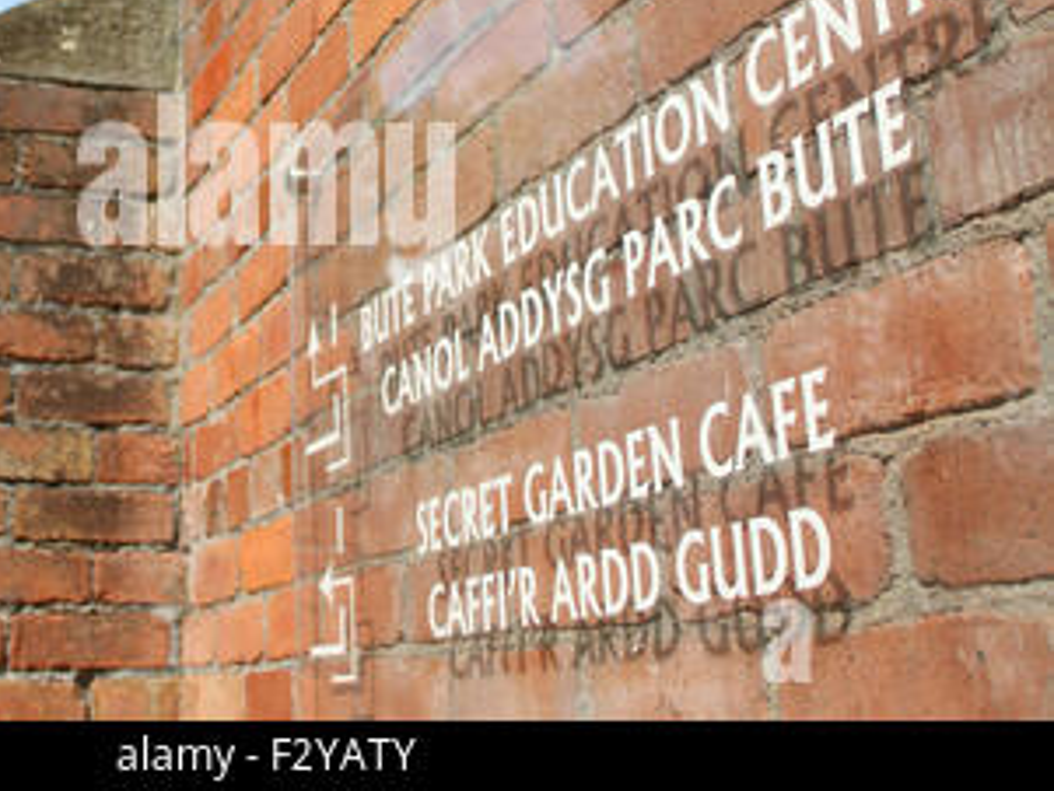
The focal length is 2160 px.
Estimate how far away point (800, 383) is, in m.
1.238
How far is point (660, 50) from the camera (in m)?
1.354
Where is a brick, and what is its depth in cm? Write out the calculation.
Location: (926, 327)
Opposite edges: (772, 376), (1031, 309)
Apparent span = √((1031 − 772)² + (376 − 309)²) = 268 px
True span ≈ 14.5 cm
Depth = focal length × true span ÷ apparent span = 2160 × 14.5 ÷ 268 = 116.9 cm
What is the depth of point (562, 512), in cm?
140.7
